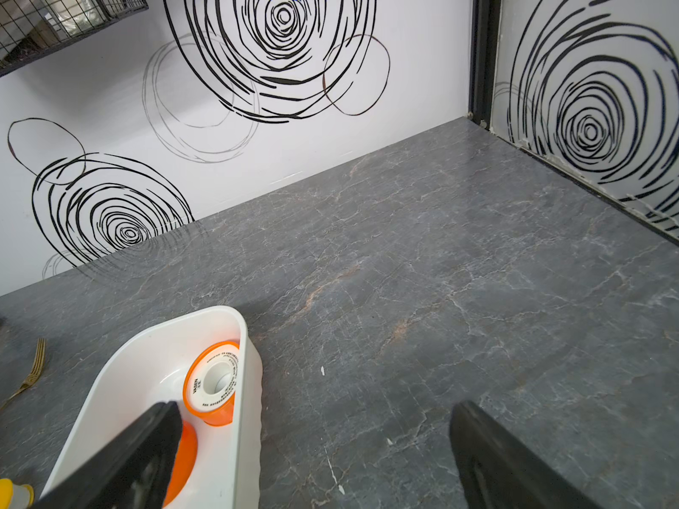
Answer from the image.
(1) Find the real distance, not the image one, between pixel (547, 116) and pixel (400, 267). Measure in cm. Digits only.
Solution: 33.2
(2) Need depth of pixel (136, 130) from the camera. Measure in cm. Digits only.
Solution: 48.9
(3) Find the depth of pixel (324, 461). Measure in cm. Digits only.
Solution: 22.9
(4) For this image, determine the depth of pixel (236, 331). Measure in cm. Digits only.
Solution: 28.3
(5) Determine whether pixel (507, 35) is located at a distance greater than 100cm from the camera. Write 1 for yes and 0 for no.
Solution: 0
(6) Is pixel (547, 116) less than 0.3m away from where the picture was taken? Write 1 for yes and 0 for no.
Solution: 0
